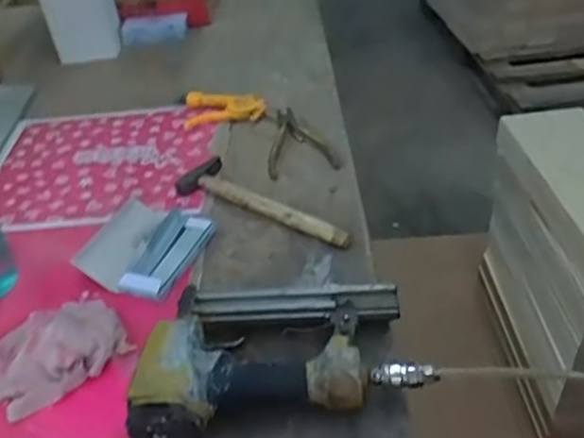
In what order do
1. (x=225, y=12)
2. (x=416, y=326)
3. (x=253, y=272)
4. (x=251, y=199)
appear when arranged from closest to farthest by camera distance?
(x=253, y=272)
(x=251, y=199)
(x=416, y=326)
(x=225, y=12)

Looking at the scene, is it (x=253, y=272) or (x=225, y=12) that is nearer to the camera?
(x=253, y=272)

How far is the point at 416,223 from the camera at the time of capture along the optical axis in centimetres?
173.9

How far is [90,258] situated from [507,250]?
51.1cm

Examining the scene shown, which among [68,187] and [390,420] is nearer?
[390,420]

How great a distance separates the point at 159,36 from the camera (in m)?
1.20

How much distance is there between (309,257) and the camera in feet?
2.22

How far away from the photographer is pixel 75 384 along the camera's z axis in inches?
22.46

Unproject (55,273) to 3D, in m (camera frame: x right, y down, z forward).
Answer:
(-0.274, 0.063, 0.704)

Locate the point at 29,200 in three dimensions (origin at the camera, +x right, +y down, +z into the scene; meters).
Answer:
(-0.351, -0.025, 0.816)

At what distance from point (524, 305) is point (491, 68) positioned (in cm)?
160.8

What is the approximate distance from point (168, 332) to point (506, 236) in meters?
0.46

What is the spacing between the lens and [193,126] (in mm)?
919

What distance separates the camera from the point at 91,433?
1.752 feet

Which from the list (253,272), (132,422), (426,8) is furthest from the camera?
(426,8)

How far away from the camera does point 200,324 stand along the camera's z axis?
56.3cm

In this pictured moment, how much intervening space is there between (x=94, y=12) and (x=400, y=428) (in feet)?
3.14

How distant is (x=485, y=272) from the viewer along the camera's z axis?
886 millimetres

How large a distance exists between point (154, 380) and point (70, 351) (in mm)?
127

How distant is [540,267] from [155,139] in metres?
0.56

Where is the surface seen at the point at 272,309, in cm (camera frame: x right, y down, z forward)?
(-1.8, 8.6, 57.9)

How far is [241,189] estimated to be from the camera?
0.76 meters

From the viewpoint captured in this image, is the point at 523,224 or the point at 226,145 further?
the point at 226,145
